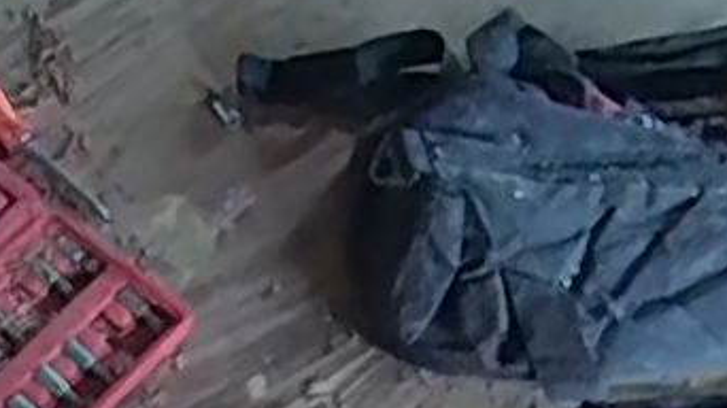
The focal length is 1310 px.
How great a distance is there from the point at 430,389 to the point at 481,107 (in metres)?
0.17

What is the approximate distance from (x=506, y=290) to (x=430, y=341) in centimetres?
5.2

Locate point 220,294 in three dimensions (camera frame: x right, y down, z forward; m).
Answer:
(-0.088, 0.055, 0.794)

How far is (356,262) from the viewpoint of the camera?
792 mm

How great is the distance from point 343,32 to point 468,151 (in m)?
0.19

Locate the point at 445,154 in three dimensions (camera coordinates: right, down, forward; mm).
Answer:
(47, -29, 767)

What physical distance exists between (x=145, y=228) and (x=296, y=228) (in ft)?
0.33

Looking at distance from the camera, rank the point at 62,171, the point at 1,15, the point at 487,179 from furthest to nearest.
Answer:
the point at 1,15 > the point at 62,171 > the point at 487,179

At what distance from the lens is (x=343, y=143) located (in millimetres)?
851

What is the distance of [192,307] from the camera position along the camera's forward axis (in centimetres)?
78.5

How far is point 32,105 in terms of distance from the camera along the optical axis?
87.6 cm

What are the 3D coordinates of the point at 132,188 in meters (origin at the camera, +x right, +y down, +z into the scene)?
(-0.150, -0.011, 0.844)

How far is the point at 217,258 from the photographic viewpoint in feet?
2.65

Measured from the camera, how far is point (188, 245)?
0.82 metres

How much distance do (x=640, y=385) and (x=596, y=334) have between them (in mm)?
38

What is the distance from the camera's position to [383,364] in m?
0.78

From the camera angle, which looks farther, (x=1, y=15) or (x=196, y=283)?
(x=1, y=15)

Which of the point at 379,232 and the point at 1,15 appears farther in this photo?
the point at 1,15

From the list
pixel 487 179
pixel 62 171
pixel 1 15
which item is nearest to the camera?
pixel 487 179

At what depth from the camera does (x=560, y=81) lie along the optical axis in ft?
2.71

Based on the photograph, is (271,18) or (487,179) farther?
(271,18)

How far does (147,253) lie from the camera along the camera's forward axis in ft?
2.68

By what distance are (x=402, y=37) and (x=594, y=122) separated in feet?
0.55
